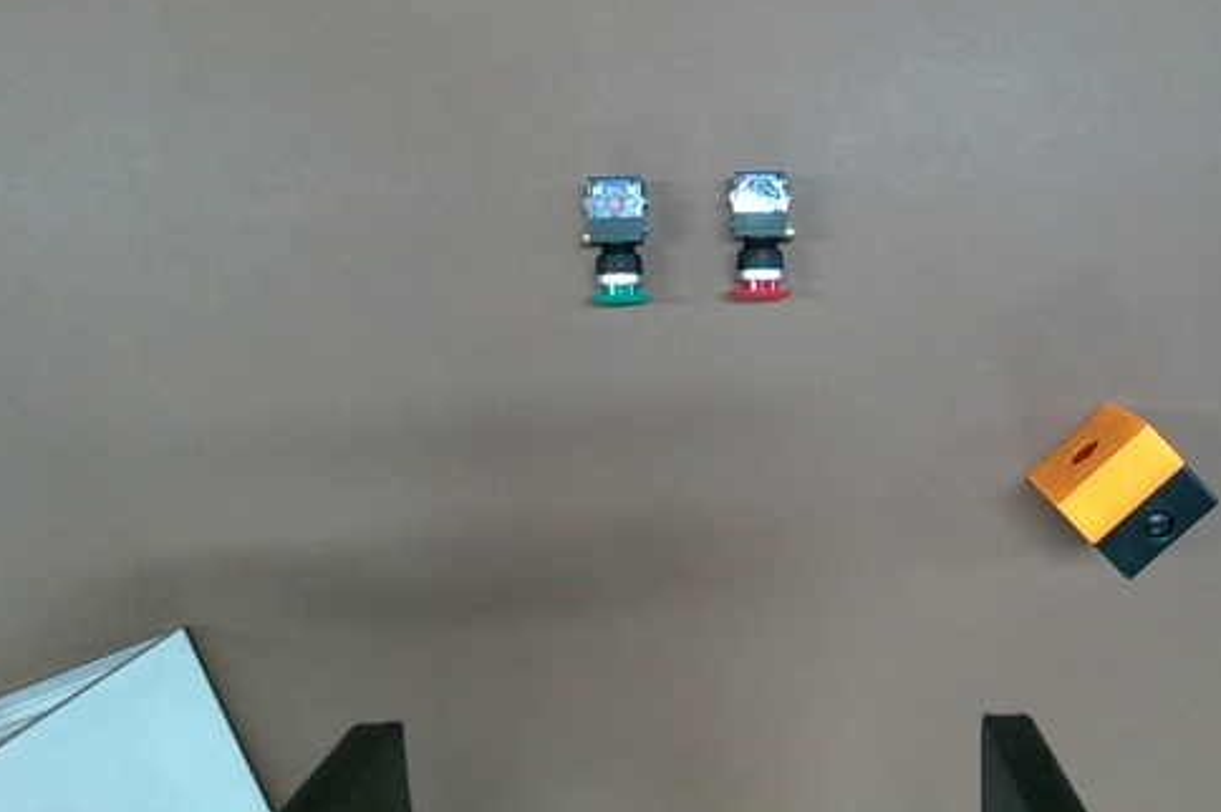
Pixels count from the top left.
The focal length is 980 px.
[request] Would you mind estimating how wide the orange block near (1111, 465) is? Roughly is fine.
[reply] About 70 millimeters.
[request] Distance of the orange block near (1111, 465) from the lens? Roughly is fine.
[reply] About 566 millimeters.
